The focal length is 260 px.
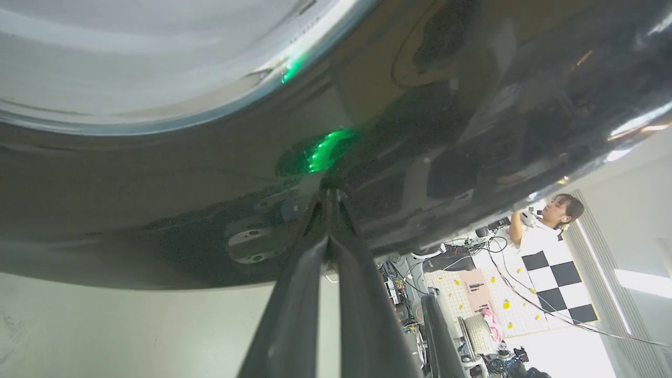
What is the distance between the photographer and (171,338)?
1.611ft

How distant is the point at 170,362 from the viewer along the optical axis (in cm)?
47.5

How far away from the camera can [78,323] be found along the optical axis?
369 millimetres

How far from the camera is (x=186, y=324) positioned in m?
0.53

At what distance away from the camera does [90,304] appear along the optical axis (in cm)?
38.9

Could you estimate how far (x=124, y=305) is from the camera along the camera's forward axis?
0.43 m

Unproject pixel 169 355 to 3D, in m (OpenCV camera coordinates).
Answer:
(-0.314, 0.331, 0.477)

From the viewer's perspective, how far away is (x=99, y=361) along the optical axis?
14.80 inches

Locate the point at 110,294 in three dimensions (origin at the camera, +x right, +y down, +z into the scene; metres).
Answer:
(-0.378, 0.190, 0.421)

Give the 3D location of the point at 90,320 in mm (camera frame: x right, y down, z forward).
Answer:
(-381, 216, 383)

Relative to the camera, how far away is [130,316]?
43.8 cm

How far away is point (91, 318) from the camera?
0.39 m
